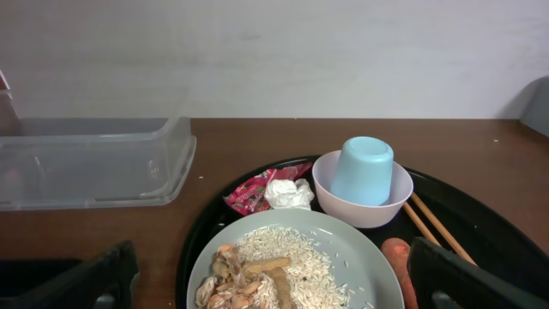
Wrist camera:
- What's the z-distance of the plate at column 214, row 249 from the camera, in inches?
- 11.2 in.
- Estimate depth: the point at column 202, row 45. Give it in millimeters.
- 547 mm.
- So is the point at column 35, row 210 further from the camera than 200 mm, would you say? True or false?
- True.
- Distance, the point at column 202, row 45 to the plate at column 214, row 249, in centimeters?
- 41.5 cm.
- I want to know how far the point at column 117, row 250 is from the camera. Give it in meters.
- 0.085 m.
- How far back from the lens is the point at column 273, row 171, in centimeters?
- 39.8 cm.
